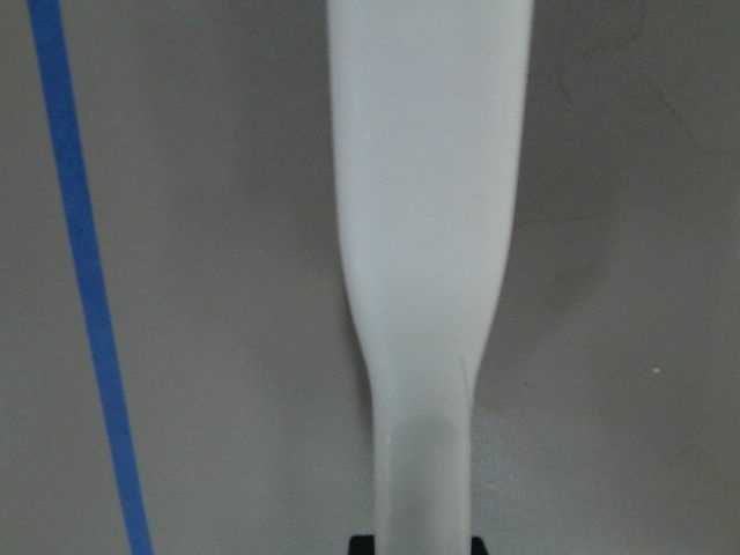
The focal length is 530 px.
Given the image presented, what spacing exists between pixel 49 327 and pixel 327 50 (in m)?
0.14

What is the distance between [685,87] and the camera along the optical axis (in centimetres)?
15.2

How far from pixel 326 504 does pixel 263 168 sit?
0.446ft

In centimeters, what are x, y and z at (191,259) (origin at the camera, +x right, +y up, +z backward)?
(-6.2, 0.6, -18.3)

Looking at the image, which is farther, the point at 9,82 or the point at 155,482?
the point at 155,482

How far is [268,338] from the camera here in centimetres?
19.2

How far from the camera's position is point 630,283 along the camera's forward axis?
0.17m

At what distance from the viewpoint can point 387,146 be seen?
13.1 centimetres

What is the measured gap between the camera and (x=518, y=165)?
0.536ft

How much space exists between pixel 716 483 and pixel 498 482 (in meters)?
0.08

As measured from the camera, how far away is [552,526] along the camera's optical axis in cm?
21.0

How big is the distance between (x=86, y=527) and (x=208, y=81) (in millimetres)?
197

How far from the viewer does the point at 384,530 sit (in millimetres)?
131

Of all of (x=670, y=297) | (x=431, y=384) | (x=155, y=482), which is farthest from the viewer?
(x=155, y=482)

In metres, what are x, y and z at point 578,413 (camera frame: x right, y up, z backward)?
(0.074, -0.049, -0.192)

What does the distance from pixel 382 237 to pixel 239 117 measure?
67 mm

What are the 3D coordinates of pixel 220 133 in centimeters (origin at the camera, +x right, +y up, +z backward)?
(-4.7, 4.5, -16.7)

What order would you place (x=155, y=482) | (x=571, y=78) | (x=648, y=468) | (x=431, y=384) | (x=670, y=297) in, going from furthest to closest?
(x=155, y=482) > (x=648, y=468) > (x=670, y=297) > (x=571, y=78) > (x=431, y=384)

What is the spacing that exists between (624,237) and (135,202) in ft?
0.52

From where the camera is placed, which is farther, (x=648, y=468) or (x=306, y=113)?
(x=648, y=468)

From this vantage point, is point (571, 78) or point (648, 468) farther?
point (648, 468)

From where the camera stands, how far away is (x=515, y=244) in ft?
0.56

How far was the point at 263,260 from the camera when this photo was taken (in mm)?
181
